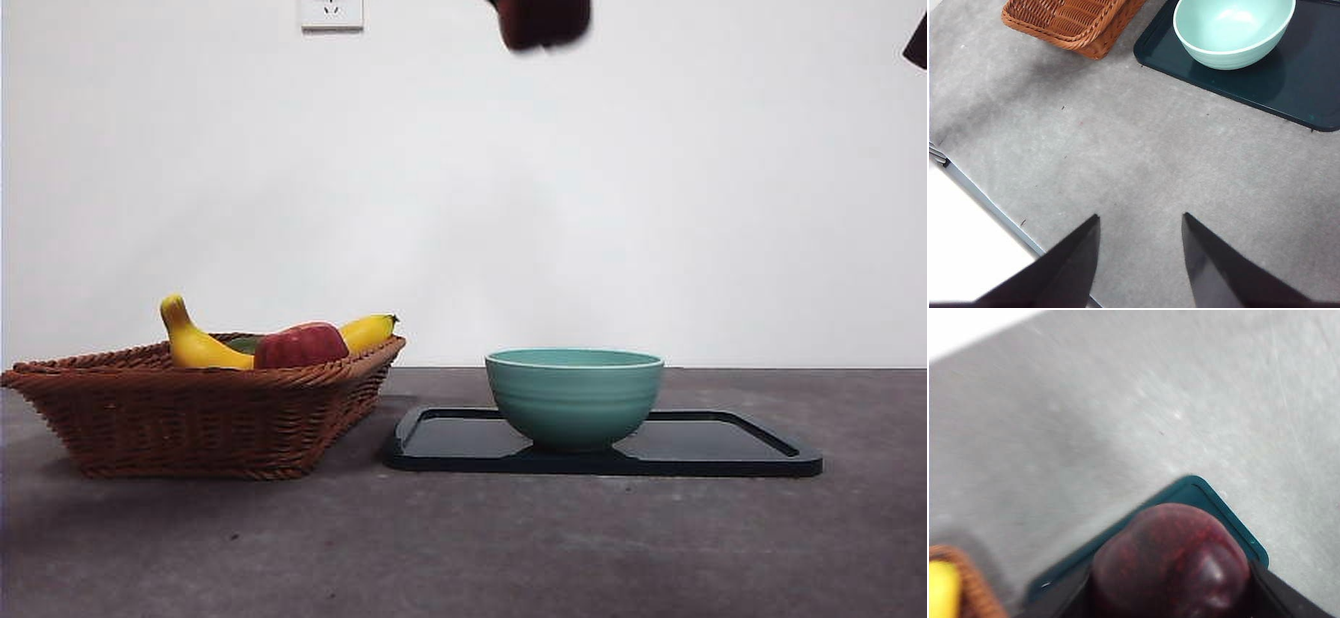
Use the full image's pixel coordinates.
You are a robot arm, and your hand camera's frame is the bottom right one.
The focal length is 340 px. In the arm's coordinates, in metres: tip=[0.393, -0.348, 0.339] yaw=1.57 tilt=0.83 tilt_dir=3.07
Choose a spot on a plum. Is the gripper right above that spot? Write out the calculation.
Plum: pixel (1170, 591)
Where the gripper would land: (1175, 571)
Gap right in the image ≈ -0.003 m
Gap up in the image ≈ -0.011 m
Image right, in the arm's axes = (cos(yaw), sin(yaw)) = (cos(1.57), sin(1.57)) = (0.001, 1.000)
Image up, in the arm's axes = (-sin(yaw), cos(yaw)) = (-1.000, 0.001)
Move = gap right · image right + gap up · image up = -0.003 · (0.001, 1.000) + (-0.011) · (-1.000, 0.001) = (0.011, -0.003) m
New position = tip + move = (0.393, -0.348) + (0.011, -0.003) = (0.404, -0.351) m
Distance to move = √(0.011² + (-0.003)²) = 0.011 m
Lined up (within 0.02 m)? 0.011 < 0.02, so yes
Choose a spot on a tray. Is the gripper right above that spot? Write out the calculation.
Tray: pixel (1227, 511)
Where the gripper would land: (1175, 571)
Gap right in the image ≈ 0.093 m
Gap up in the image ≈ 0.152 m
Image right, in the arm's axes = (cos(yaw), sin(yaw)) = (cos(1.57), sin(1.57)) = (0.001, 1.000)
Image up, in the arm's axes = (-sin(yaw), cos(yaw)) = (-1.000, 0.001)
Move = gap right · image right + gap up · image up = 0.093 · (0.001, 1.000) + 0.152 · (-1.000, 0.001) = (-0.152, 0.093) m
New position = tip + move = (0.393, -0.348) + (-0.152, 0.093) = (0.241, -0.255) m
Distance to move = √((-0.152)² + 0.093²) = 0.178 m
Lined up (within 0.02 m)? 0.178 ≥ 0.02, so no
